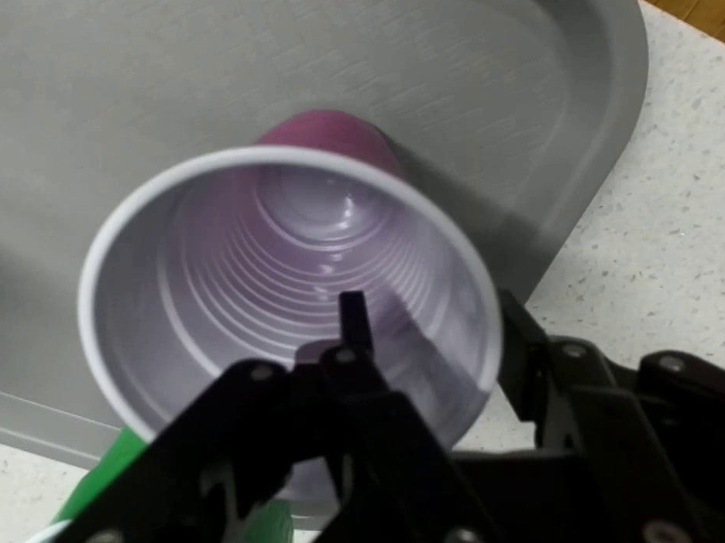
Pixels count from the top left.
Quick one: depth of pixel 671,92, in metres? 0.215
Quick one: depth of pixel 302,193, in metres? 0.223
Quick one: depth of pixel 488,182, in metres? 0.230
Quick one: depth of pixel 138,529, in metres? 0.079
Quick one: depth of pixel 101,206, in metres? 0.238
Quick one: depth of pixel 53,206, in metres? 0.238
